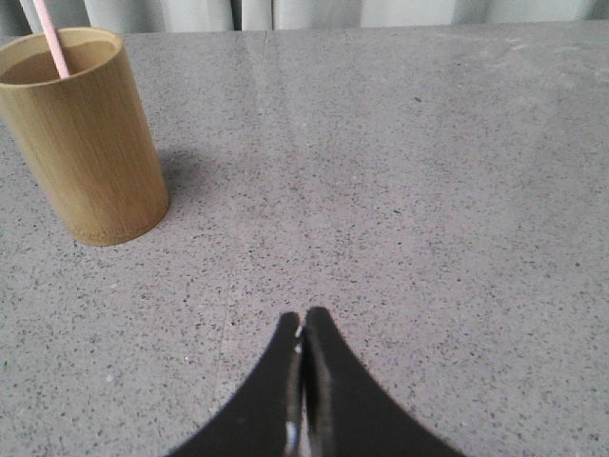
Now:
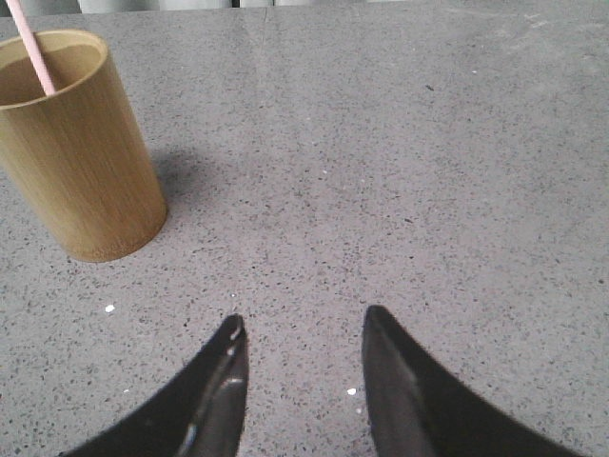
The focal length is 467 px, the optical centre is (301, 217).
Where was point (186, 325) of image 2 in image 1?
[185, 300]
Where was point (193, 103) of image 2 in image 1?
[196, 110]
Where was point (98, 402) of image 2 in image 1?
[100, 368]
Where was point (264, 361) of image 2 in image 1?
[259, 332]
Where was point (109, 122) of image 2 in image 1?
[121, 107]
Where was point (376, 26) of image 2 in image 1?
[368, 47]
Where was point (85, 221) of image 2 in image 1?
[93, 202]
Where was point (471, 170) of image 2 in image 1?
[456, 169]
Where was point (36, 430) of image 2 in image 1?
[40, 393]
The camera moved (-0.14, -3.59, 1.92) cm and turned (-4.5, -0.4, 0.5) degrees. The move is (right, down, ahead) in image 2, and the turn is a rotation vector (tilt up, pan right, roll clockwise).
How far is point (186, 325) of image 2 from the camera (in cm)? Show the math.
In image 1: (185, 300)
Lens distortion: small
Corrected for the turn = (185, 300) rotated by (4.5, 0.4, -0.5) degrees = (190, 263)
Parallax in y = 263 - 325 = -62 px
Pixels from centre = 263 - 217 = 46 px
Depth = (focal length * move down - pixels from centre * move ahead) / parallax = (467 * (-3.59) - 46 * 1.92) / (-62) = (-1676.53 - 88.32) / (-62) = -1764.85 / (-62) = 28.5 cm
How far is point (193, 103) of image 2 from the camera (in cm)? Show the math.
In image 1: (196, 110)
Lens distortion: small
Corrected for the turn = (196, 110) rotated by (4.5, 0.4, -0.5) degrees = (196, 72)
Parallax in y = 72 - 103 = -31 px
Pixels from centre = 72 - 217 = -145 px
Depth = (focal length * move down - pixels from centre * move ahead) / parallax = (467 * (-3.59) - (-145) * 1.92) / (-31) = (-1676.53 - (-278.4)) / (-31) = -1398.13 / (-31) = 45.1 cm
